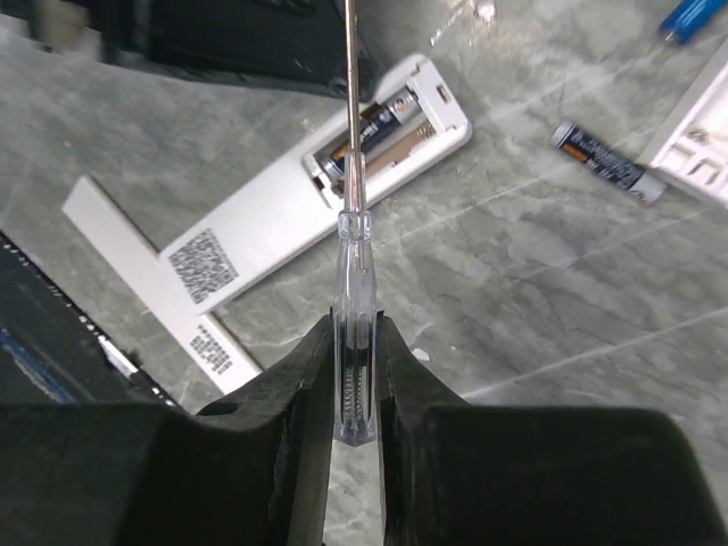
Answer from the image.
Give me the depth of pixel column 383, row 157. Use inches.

The camera is 6.6 in from pixel column 383, row 157.

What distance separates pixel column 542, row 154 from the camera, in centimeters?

Its depth is about 17.0 cm.

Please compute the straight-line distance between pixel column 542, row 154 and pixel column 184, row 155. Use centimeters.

Somewhere around 16.3 cm.

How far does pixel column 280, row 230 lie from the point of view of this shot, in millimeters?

Pixel column 280, row 230 sits about 187 mm away.

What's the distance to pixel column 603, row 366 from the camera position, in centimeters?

Roughly 18.4 cm from the viewpoint.

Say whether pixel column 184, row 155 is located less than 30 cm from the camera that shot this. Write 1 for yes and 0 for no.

1

